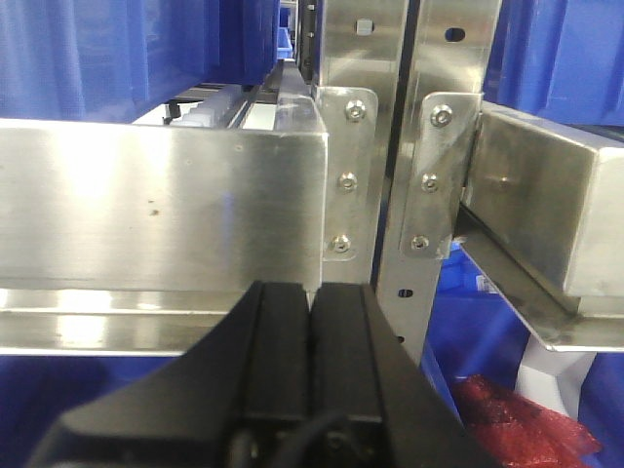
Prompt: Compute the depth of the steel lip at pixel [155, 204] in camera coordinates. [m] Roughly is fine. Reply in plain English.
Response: Estimated at 0.19 metres.

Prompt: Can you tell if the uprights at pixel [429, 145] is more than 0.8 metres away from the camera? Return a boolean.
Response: False

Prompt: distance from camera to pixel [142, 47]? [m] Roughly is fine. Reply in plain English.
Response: Depth: 0.29 metres.

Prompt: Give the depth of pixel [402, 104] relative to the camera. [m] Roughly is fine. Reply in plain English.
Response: Its depth is about 0.31 metres.

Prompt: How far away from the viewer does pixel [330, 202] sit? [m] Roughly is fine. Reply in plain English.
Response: It's about 0.33 metres away.

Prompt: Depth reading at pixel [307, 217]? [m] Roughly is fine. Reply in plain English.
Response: 0.19 metres from the camera.

